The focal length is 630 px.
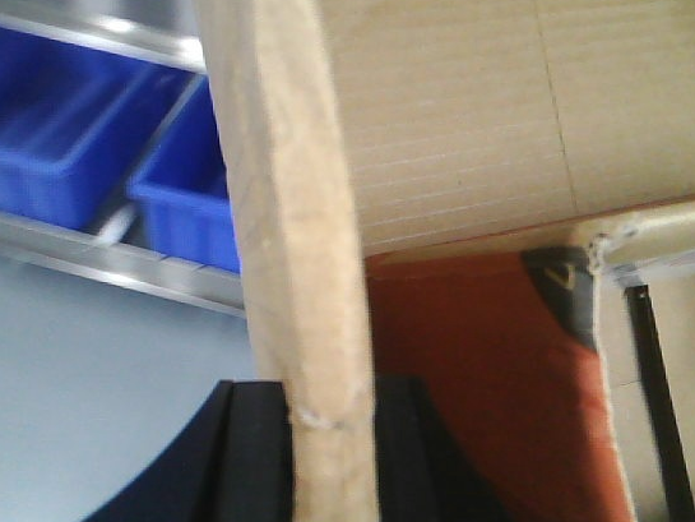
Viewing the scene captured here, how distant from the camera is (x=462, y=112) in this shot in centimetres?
28.1

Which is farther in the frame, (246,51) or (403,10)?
(403,10)

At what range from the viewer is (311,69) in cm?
9.3

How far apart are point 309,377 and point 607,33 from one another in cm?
27.3

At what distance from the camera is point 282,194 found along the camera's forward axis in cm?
9.1

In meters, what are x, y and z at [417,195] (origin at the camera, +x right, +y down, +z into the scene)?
(0.030, -0.028, 0.276)

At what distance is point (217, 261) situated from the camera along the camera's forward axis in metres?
0.98

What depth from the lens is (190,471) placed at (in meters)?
0.08

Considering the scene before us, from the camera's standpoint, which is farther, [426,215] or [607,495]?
[426,215]

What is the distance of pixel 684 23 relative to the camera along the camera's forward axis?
0.31 meters

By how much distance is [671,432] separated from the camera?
0.30 meters

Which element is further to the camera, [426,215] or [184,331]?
[184,331]

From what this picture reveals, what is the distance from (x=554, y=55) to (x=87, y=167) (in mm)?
807

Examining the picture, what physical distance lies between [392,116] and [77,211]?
32.16 inches

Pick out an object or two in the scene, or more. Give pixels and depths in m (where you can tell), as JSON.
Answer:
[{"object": "reddish-brown pack", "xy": [477, 396], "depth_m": 0.167}, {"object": "cardboard box", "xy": [452, 102], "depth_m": 0.280}, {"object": "steel rail", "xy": [83, 248]}]

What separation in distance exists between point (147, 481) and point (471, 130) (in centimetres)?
23.4

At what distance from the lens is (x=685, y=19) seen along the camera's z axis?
30.9cm

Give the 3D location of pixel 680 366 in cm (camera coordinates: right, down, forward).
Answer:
(14.9, 4.7, 29.7)
